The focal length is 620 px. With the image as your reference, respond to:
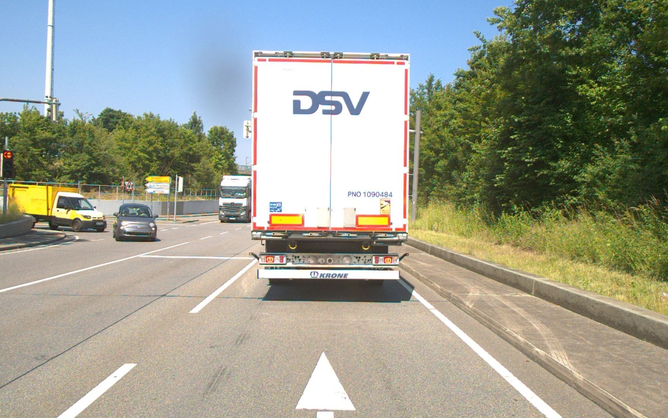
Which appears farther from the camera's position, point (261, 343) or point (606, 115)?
point (606, 115)

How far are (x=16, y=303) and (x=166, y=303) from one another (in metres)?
2.29

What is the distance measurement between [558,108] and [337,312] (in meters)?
11.9

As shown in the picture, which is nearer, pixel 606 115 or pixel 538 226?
pixel 606 115

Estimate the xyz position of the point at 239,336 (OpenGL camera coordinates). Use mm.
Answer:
(-1146, -1477, -7560)

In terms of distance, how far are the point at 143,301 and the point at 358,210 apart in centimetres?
375

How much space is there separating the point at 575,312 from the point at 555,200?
978 cm

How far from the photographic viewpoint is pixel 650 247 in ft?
32.5

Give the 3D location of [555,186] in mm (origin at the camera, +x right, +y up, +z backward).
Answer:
(6678, 636, -18668)

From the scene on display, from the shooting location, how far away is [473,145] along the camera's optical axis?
27.5 meters

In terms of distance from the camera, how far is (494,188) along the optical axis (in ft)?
73.2

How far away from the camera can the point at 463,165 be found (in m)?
29.4

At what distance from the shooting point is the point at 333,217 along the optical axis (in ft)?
34.4

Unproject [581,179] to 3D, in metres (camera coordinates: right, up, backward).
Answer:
(6.72, 0.77, -16.78)

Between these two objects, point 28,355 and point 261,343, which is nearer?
point 28,355

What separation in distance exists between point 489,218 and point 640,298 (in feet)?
49.7

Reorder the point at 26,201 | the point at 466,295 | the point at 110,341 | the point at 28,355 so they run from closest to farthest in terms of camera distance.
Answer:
1. the point at 28,355
2. the point at 110,341
3. the point at 466,295
4. the point at 26,201

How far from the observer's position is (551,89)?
18876 millimetres

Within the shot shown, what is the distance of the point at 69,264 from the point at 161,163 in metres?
54.9

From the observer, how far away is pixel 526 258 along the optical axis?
15.1 metres

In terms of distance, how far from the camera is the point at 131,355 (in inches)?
255

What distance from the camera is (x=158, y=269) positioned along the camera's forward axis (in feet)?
50.3

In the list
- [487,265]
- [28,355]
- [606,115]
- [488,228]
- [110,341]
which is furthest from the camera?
[488,228]
